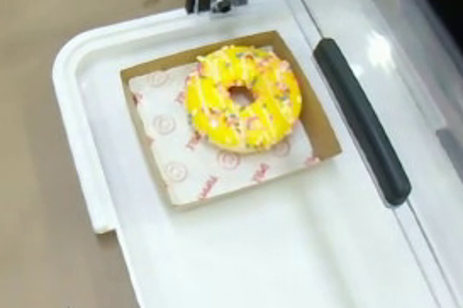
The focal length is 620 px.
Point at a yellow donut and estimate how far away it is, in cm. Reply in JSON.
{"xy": [236, 127], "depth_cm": 48.0}
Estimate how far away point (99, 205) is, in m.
0.442
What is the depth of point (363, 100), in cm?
29.9
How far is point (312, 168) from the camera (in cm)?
49.9
